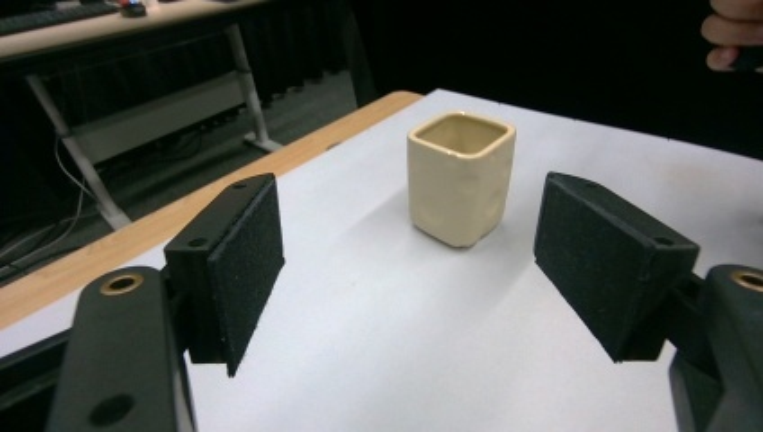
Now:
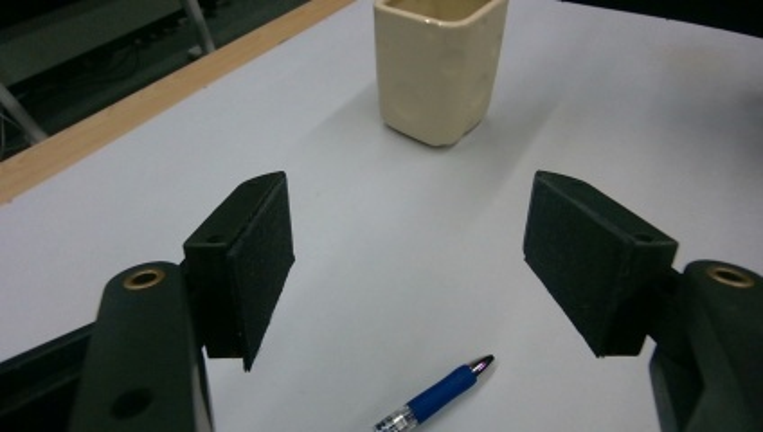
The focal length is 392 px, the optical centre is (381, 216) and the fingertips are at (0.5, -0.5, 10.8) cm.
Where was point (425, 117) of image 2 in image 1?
[447, 223]
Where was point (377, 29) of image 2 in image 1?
[409, 153]
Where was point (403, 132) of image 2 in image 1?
[429, 233]
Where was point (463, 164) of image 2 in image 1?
[480, 263]
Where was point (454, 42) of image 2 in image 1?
[470, 169]
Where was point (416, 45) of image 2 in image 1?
[440, 170]
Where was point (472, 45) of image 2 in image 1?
[485, 171]
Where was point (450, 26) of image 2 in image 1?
[467, 157]
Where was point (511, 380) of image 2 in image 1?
out of view
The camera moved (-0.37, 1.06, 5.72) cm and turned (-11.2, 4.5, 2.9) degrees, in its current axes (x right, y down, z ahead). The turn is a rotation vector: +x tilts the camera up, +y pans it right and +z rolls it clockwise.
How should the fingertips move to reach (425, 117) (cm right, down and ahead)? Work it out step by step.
Same point in image 1: (447, 223)
Lens distortion: small
With the camera's turn undone = (447, 223) rotated by (11.2, -4.5, -2.9) degrees = (415, 143)
Parallax in y = 143 − 117 = 26 px
Pixels from centre = 143 − 216 = -73 px
Depth = (focal length × move down − pixels from centre × move ahead) / parallax = (392 × 1.06 − (-73) × 5.72) / 26 = (415.52 − (-417.56)) / 26 = 833.08 / 26 = 32.0 cm
Right of the camera = (x − centre x) × depth / focal length = (425 − 381) × 32.0 / 392 = 3.6 cm
Down from the camera = (y − centre y) × depth / focal length = (117 − 216) × 32.0 / 392 = -8.1 cm
Offset = (right, down, depth) − fingertips = (3.6, -8.1, 32.0) − (0.5, -0.5, 10.8) = (3.1, -7.6, 21.2) cm
Between the fingers? no
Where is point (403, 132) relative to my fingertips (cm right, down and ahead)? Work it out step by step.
Same point in image 1: (429, 233)
Lens distortion: small
With the camera's turn undone = (429, 233) rotated by (11.2, -4.5, -2.9) degrees = (397, 154)
Parallax in y = 154 − 132 = 22 px
Pixels from centre = 154 − 216 = -62 px
Depth = (focal length × move down − pixels from centre × move ahead) / parallax = (392 × 1.06 − (-62) × 5.72) / 22 = (415.52 − (-354.64)) / 22 = 770.16 / 22 = 35.0 cm
Right of the camera = (x − centre x) × depth / focal length = (403 − 381) × 35.0 / 392 = 2.0 cm
Down from the camera = (y − centre y) × depth / focal length = (132 − 216) × 35.0 / 392 = -7.5 cm
Offset = (right, down, depth) − fingertips = (2.0, -7.5, 35.0) − (0.5, -0.5, 10.8) = (1.5, -7.0, 24.2) cm
Between the fingers? no
